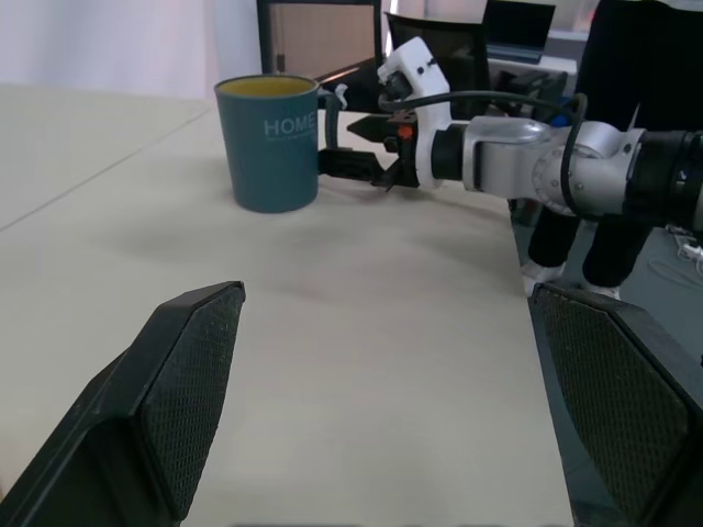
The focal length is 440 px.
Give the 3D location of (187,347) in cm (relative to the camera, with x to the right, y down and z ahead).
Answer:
(-2.7, 1.4, 7.1)

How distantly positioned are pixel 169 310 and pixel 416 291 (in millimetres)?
229

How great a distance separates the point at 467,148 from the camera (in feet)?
1.106

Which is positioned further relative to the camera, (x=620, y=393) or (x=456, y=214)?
(x=456, y=214)

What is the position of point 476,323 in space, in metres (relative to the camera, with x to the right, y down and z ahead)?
(0.077, 0.036, 0.270)

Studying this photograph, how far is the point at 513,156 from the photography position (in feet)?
1.052

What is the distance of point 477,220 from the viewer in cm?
37.0

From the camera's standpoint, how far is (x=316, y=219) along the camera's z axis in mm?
364

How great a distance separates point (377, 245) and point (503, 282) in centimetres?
9.6

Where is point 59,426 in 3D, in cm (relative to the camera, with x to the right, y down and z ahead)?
(-3.9, 2.2, 5.7)

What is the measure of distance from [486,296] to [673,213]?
0.420ft

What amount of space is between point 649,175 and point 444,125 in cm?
14.8

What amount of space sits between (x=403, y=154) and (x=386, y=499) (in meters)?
0.272

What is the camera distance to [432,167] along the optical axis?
355 mm

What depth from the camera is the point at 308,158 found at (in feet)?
1.154

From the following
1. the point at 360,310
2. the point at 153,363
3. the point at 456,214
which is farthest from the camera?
the point at 456,214

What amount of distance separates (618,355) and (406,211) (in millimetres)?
313

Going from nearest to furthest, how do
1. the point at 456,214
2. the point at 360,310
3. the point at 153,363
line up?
the point at 153,363
the point at 360,310
the point at 456,214

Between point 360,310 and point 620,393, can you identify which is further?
point 360,310

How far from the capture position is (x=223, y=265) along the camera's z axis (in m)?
0.306

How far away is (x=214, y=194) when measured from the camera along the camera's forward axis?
1.293 feet

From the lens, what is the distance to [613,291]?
1.307m

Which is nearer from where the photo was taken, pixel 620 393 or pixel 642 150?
pixel 620 393
